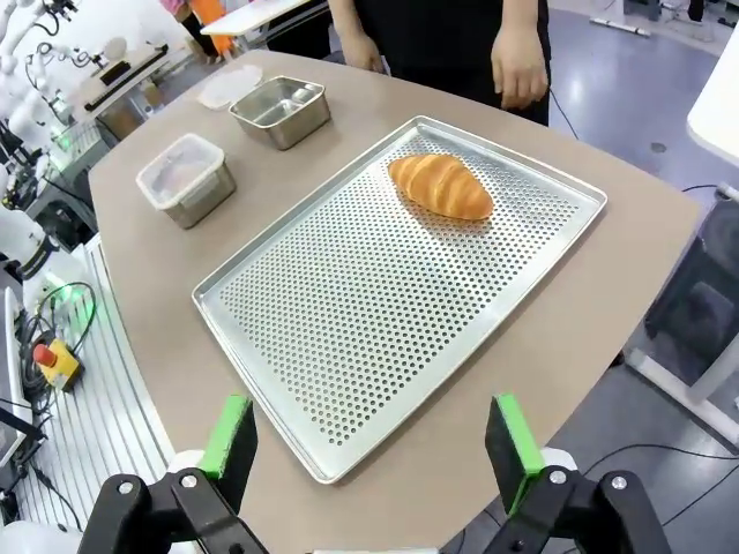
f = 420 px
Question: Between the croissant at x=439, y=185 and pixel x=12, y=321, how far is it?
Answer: roughly 108 cm

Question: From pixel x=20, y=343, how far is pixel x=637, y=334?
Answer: roughly 177 cm

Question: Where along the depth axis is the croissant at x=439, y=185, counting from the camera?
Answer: roughly 43 cm

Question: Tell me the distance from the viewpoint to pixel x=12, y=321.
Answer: roughly 79 cm

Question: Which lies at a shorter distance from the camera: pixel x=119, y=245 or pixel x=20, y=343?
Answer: pixel x=119, y=245

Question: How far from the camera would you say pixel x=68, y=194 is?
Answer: roughly 165 cm

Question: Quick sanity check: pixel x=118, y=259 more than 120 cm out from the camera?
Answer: no

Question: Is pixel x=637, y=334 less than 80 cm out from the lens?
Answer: no

